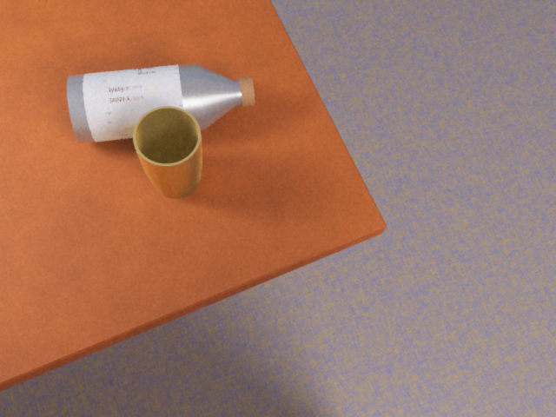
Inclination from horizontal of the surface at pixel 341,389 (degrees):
0
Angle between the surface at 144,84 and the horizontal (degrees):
0
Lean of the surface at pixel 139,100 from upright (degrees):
63
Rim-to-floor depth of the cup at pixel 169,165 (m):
0.090
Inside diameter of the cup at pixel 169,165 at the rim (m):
0.055
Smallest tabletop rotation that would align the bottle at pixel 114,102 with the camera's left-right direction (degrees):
9
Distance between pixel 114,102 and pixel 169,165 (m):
0.102
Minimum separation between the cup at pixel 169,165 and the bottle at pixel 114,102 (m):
0.009
